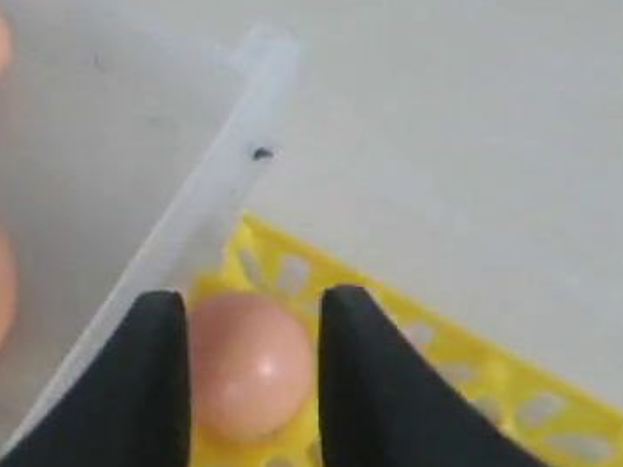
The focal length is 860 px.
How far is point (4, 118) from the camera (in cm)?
33.8
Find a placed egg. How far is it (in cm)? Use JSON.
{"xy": [247, 361], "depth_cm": 23.7}
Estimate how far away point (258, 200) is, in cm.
33.8
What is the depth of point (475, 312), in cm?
32.5
